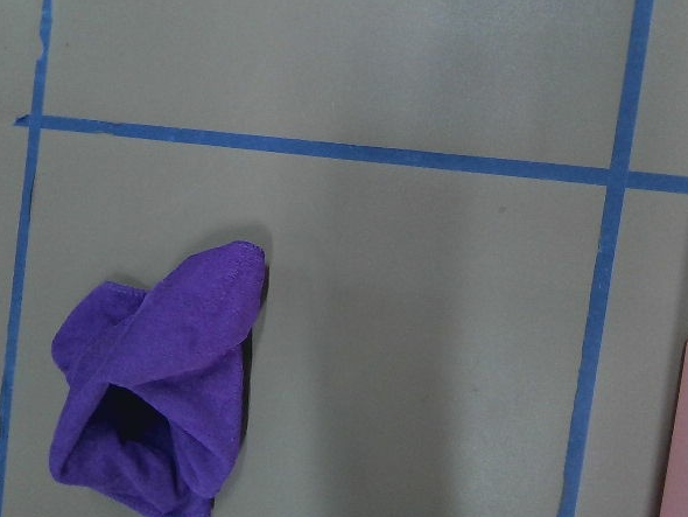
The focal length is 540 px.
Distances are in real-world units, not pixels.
- Please estimate how far the spot at 613,462 lies from the spot at 209,89.
- 0.347 m
- What distance separates the spot at 613,462 from the camera?
- 0.317 m
- The spot at 54,392 or the spot at 617,22: which one is nearer the camera?
- the spot at 617,22
